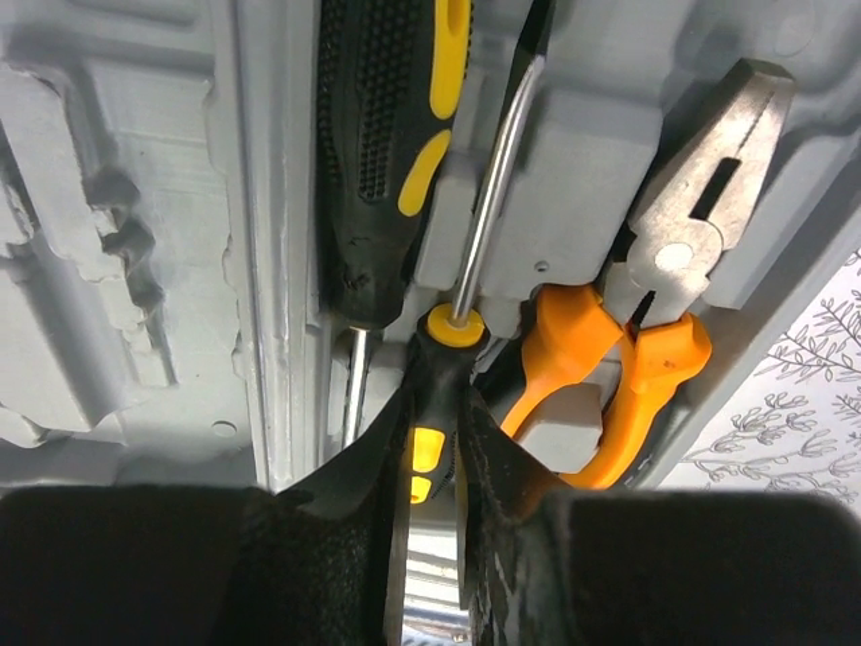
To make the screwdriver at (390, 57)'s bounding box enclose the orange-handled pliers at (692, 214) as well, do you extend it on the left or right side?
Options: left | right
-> right
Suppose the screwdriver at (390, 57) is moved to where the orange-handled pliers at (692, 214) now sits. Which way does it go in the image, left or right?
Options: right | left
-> right
